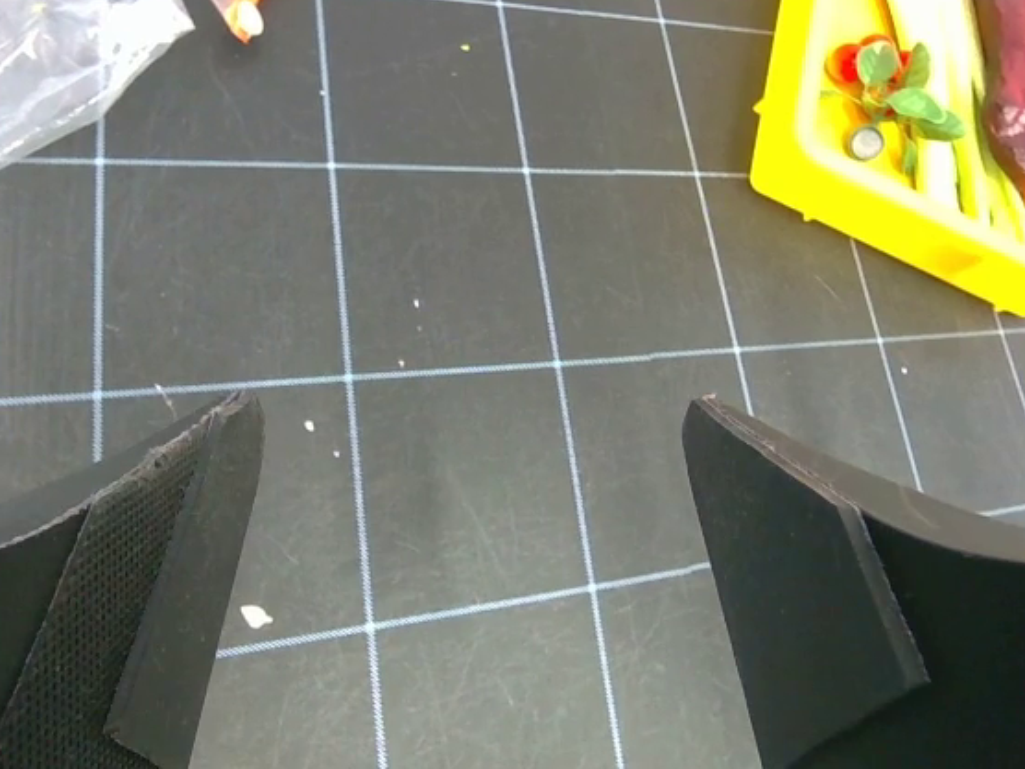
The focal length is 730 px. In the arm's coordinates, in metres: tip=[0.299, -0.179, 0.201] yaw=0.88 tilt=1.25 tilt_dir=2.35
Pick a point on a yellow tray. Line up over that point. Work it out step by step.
Yellow tray: at (950, 253)
Going straight down, the gripper lands at: (353, 513)
Gap right in the image: about 0.335 m
Gap up in the image: about 0.154 m
Image right, in the arm's axes = (cos(yaw), sin(yaw)) = (cos(0.88), sin(0.88)) = (0.637, 0.771)
Image up, in the arm's axes = (-sin(yaw), cos(yaw)) = (-0.771, 0.637)
Move = gap right * image right + gap up * image up = 0.335 * (0.637, 0.771) + 0.154 * (-0.771, 0.637) = (0.095, 0.356) m
Goal = tip + move = (0.299, -0.179) + (0.095, 0.356) = (0.394, 0.177) m
Length of the move = sqrt(0.095^2 + 0.356^2) = 0.368 m
Already lined up (within 0.02 m)? 0.368 >= 0.02, so no
